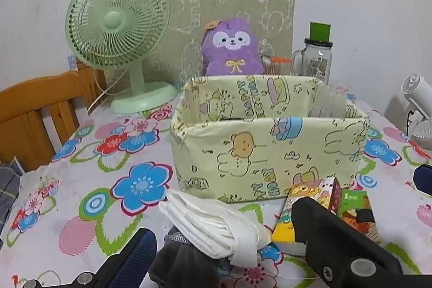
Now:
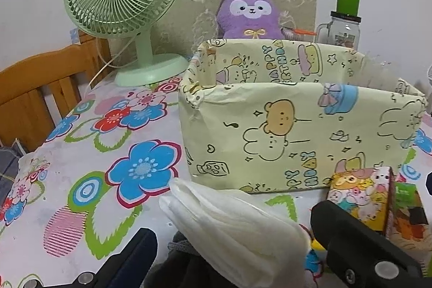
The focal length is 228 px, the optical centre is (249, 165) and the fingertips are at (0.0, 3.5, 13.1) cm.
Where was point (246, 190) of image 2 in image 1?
[223, 200]
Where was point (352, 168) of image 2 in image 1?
[307, 180]
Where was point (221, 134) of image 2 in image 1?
[201, 158]
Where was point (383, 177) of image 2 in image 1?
[328, 185]
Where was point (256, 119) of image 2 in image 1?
[225, 147]
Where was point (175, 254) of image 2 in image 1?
[170, 242]
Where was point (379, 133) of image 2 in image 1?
[326, 151]
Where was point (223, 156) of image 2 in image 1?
[203, 174]
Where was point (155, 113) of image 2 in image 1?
[149, 138]
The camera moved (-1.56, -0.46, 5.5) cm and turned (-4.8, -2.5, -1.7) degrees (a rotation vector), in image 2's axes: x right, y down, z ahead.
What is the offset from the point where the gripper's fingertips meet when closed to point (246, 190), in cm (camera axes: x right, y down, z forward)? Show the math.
Same point in image 1: (223, 200)
Lens distortion: small
Without the rotation = (223, 200) rotated by (4.8, 2.5, 1.7) degrees = (232, 180)
Disparity in x = 232 − 246 = -14 px
Pixels from centre = 232 − 249 = -17 px
Depth = (focal length × move right − pixels from centre × move ahead) ÷ disparity = (228 × (-1.56) − (-17) × 5.5) ÷ (-14) = (-355.68 − (-93.5)) ÷ (-14) = -262.18 ÷ (-14) = 18.7 cm
Right of the camera = (x − centre x) × depth ÷ focal length = (246 − 249) × 18.7 ÷ 228 = -0.2 cm
Down from the camera = (y − centre y) × depth ÷ focal length = (190 − 165) × 18.7 ÷ 228 = 2.1 cm
From the fingertips = (right, down, depth) − fingertips = (-0.2, 2.1, 18.7) − (0.0, 3.5, 13.1) = (-0.2, -1.4, 5.6) cm
Between the fingers? no
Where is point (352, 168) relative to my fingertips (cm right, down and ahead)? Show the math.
Same point in image 1: (307, 180)
Lens distortion: too large to triangulate
Depth ≈ 18.2 cm
Right of the camera ≈ 8.8 cm
Down from the camera ≈ 0.3 cm
From the fingertips = (right, down, depth) − fingertips = (8.8, 0.3, 18.2) − (0.0, 3.5, 13.1) = (8.8, -3.2, 5.1) cm
Between the fingers? no
